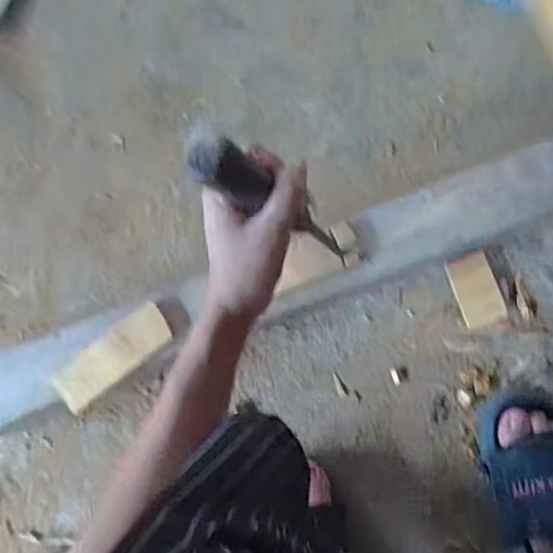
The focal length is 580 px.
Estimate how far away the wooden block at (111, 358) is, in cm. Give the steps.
Edges: (60, 397), (163, 316)
True size: about 12.3 cm
Apparent size = sqrt((163 - 60)^2 + (397 - 316)^2) = 131 px
Depth = focal length * true size / apparent size = 580 * 12.3 / 131 = 54.5 cm
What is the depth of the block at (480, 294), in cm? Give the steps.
Edges: (463, 256), (489, 325)
True size: about 7.5 cm
Apparent size = sqrt((489 - 463)^2 + (325 - 256)^2) = 74 px
Depth = focal length * true size / apparent size = 580 * 7.5 / 74 = 58.8 cm
